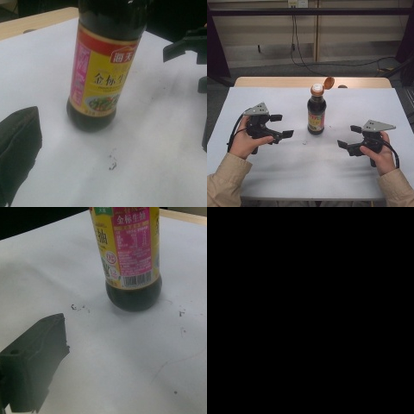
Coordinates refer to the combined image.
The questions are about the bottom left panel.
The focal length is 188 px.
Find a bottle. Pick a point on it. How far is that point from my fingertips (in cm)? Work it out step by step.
Where the fingertips would meet: pixel (141, 321), depth ~ 11.2 cm
Bottle: pixel (129, 254), depth ~ 16.6 cm
Forward = object depth - fingertip depth = 16.6 - 11.2 = 5.4 cm
Right of the fingertips ~ -0.6 cm
Down from the fingertips ~ -5.6 cm
Distance = sqrt(forward**2 + right**2 + down**2) = sqrt(5.4**2 + (-0.6)**2 + (-5.6)**2) = 7.8 cm
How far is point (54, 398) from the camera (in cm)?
15.3
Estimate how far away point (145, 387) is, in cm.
15.1
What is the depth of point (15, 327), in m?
0.22
